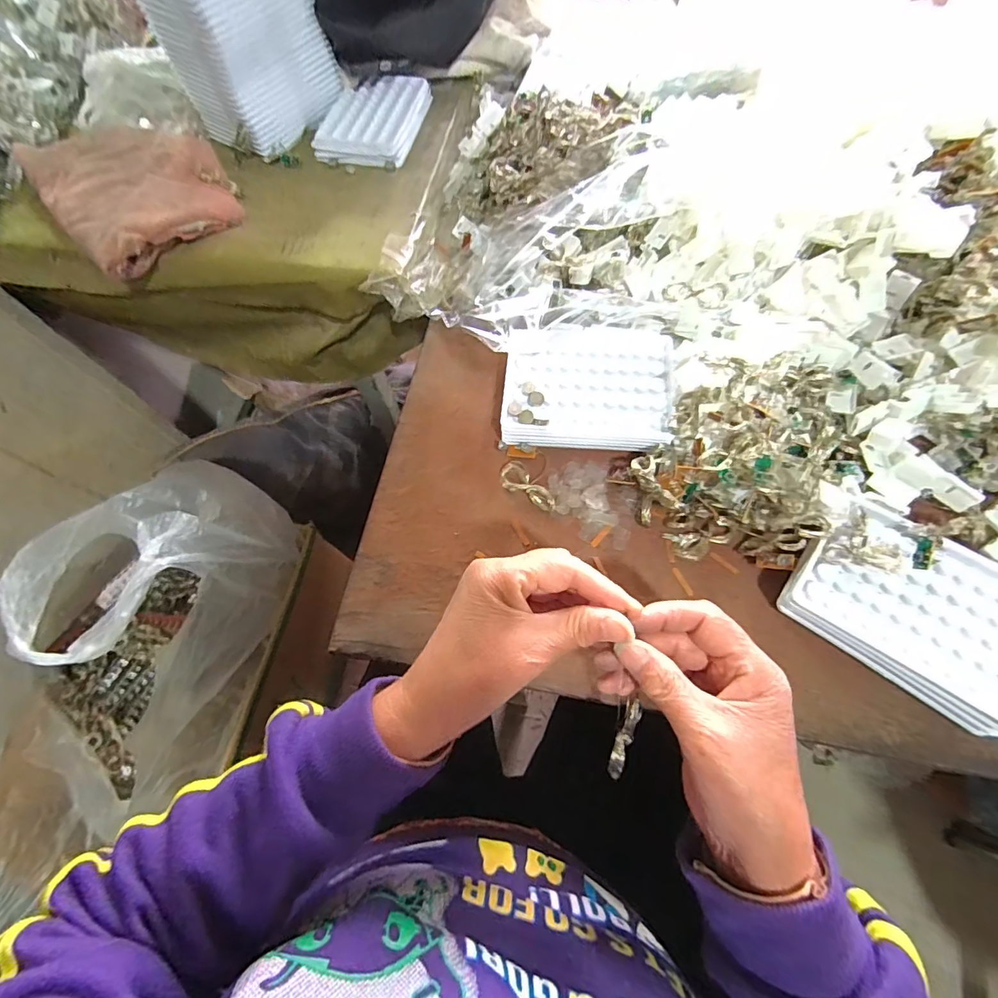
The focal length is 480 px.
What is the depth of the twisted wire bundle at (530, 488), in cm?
36.6
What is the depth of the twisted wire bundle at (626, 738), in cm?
26.4
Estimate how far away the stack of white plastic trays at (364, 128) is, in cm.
50.1
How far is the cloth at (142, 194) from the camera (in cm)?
46.4
